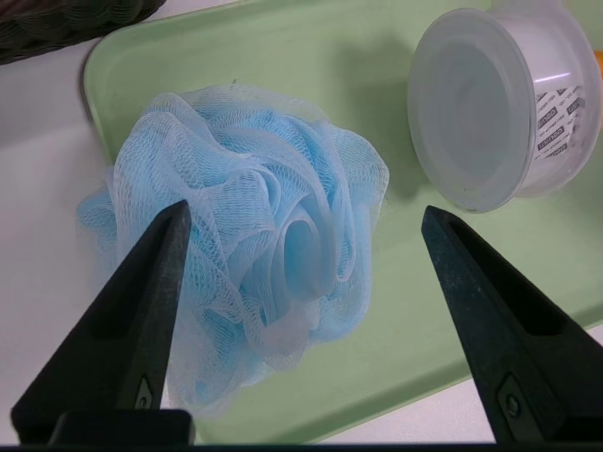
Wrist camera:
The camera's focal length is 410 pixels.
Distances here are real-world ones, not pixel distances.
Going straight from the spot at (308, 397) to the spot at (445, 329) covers 10.0 cm.
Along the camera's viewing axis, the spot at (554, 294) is 28.9 cm out.
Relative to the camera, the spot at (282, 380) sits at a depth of 24.7 cm.
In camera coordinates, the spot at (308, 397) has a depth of 24.9 cm.
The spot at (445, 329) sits 27.1 cm from the camera.
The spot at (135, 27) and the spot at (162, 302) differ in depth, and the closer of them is the spot at (162, 302).
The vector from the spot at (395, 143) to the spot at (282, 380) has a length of 16.9 cm.
